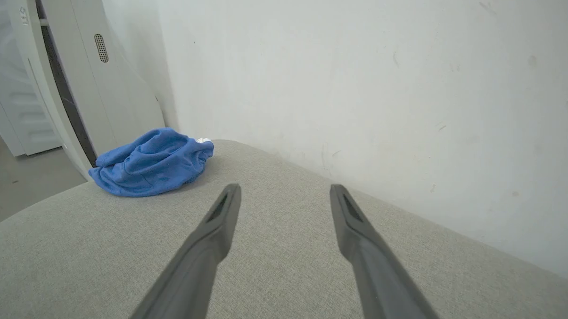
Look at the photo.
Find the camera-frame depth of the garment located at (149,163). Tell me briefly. About 35.2 cm.
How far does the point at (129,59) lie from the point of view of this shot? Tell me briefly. 107.3 cm, roughly.
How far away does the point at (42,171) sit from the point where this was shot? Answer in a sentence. The depth is 107.6 cm.
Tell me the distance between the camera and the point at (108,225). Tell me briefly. Depth: 31.1 cm.
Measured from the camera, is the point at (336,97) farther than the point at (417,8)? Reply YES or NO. YES
